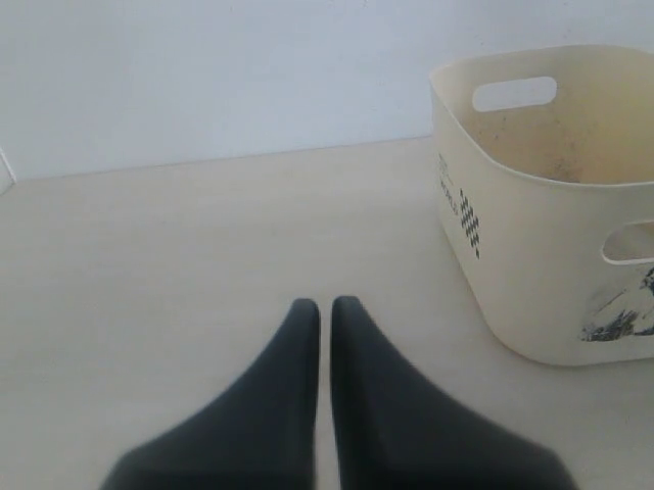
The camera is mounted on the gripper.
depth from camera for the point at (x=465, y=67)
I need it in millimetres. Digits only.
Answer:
451
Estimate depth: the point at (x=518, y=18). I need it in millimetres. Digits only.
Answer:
604
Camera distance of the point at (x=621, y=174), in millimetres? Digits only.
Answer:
466
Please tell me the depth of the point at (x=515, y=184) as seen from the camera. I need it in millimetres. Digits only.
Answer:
285
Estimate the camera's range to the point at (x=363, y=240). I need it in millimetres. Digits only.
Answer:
495
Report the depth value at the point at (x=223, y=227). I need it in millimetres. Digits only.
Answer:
546
